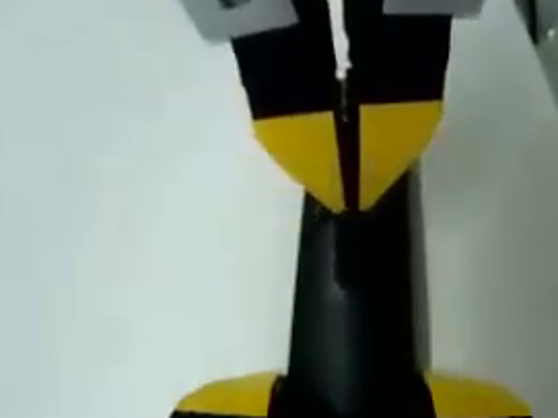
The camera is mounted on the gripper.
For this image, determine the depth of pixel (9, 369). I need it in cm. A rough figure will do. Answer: ~16 cm.
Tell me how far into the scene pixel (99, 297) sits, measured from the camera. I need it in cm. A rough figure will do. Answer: ~17 cm.
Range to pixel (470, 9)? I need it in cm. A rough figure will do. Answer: ~8 cm.
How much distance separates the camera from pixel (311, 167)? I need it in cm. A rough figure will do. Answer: ~12 cm.
